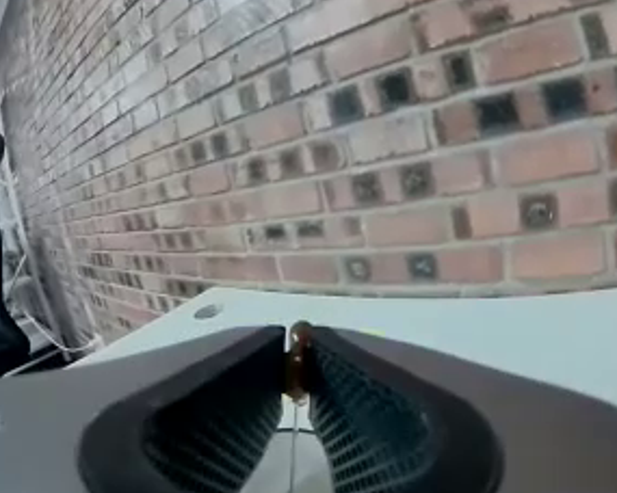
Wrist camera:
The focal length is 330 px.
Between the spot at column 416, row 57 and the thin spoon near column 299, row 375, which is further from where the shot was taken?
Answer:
The spot at column 416, row 57 is further away.
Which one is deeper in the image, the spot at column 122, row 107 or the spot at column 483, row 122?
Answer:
It's the spot at column 122, row 107.
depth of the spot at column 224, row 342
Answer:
102 mm from the camera.
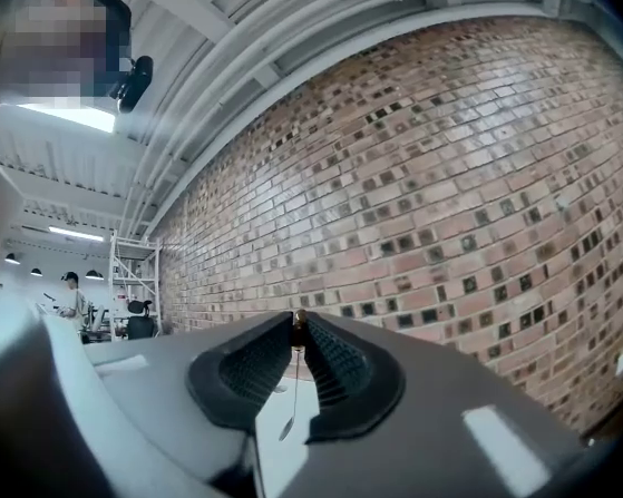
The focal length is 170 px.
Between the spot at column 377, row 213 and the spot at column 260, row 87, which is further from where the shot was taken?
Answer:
The spot at column 260, row 87 is further away.
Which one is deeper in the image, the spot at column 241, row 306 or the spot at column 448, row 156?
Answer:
It's the spot at column 241, row 306.
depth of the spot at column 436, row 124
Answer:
455 mm from the camera.
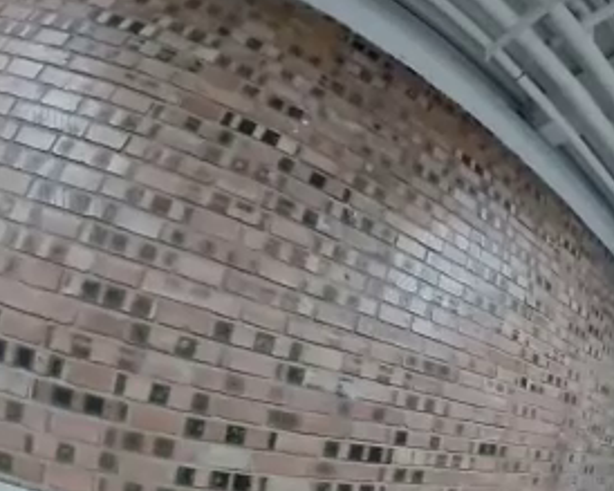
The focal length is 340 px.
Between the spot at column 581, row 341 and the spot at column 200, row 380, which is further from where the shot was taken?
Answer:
The spot at column 581, row 341 is further away.
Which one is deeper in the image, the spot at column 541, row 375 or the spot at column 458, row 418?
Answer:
It's the spot at column 541, row 375.
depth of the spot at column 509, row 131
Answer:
1444 mm from the camera.
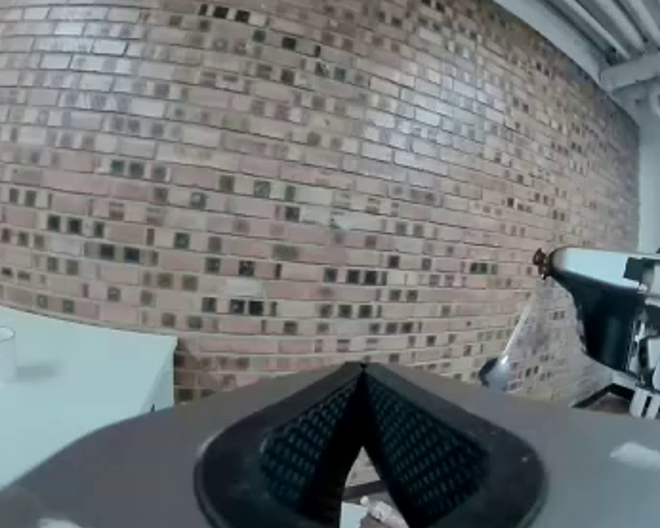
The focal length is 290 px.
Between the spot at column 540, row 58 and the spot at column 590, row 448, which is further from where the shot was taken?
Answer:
The spot at column 540, row 58 is further away.
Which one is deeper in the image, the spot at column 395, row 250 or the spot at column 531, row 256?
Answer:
It's the spot at column 531, row 256.
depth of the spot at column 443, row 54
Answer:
904 mm from the camera.
